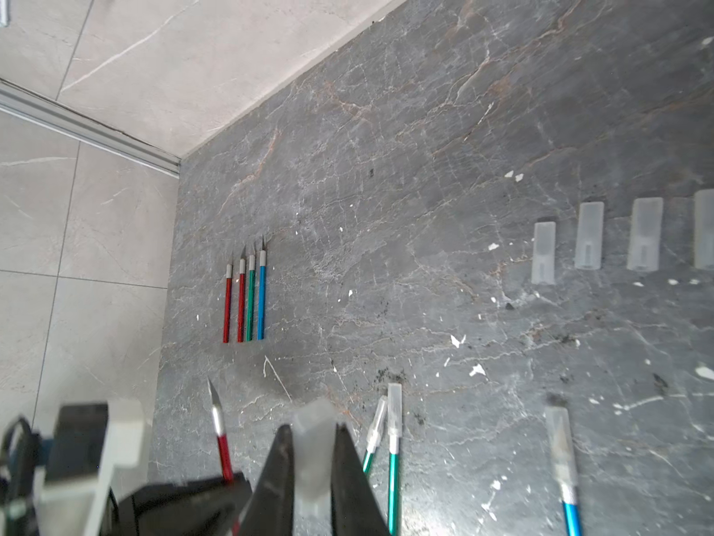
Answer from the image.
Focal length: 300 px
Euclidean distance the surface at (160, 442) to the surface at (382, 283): 534 mm.
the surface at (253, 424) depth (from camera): 378 mm.
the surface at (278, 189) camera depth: 415 mm.
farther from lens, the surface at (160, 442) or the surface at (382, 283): The surface at (160, 442).
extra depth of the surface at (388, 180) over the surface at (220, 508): 107 mm.
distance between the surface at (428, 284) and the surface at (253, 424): 285 mm.
